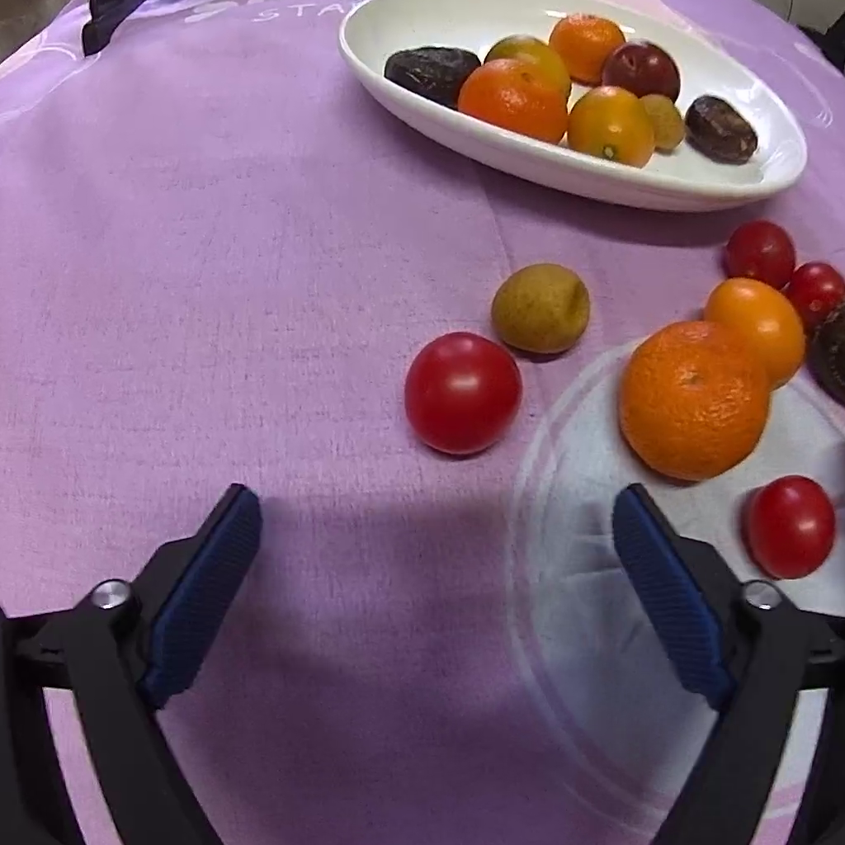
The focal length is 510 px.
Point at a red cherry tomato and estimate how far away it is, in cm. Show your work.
Location: (463, 383)
Endpoints: (434, 447), (488, 339)
Span in pixels = sqrt((488 - 434)**2 + (447 - 339)**2) = 121 px
Real span ~ 3.0 cm
Depth = focal length * real span / span in pixels = 510 * 3.0 / 121 = 12.6 cm
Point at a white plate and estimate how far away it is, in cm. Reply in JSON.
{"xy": [467, 14], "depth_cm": 27.8}
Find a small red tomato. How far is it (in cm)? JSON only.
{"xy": [788, 516], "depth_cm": 10.9}
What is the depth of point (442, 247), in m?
0.176
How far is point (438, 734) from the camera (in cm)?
9.5
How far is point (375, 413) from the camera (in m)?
0.141
